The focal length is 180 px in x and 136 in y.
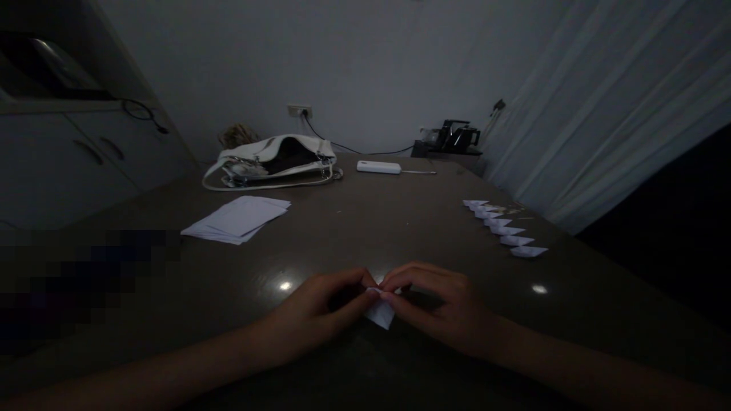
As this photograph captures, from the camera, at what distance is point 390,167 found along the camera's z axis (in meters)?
0.615

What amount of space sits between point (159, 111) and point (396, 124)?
1.340 m

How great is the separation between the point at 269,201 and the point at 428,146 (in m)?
1.242

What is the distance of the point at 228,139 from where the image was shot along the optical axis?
3.858 ft

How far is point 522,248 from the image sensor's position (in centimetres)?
30.9

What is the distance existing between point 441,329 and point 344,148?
1539 mm

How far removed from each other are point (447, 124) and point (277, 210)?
141.4cm

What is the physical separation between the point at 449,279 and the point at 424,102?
1585 millimetres

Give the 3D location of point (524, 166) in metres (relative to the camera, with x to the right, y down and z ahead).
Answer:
(0.954, -0.333, 1.119)

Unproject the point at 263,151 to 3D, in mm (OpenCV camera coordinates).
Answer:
(-294, -209, 506)

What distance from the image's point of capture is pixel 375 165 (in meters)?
0.615

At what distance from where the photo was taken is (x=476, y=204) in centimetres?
45.4

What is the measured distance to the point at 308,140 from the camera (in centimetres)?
51.9

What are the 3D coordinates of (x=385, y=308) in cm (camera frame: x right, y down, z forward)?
(1.6, 13.2, 17.8)

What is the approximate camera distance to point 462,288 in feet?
0.499

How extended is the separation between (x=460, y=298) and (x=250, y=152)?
2.039 ft

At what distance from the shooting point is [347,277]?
176 mm

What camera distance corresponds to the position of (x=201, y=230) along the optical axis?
0.953 feet
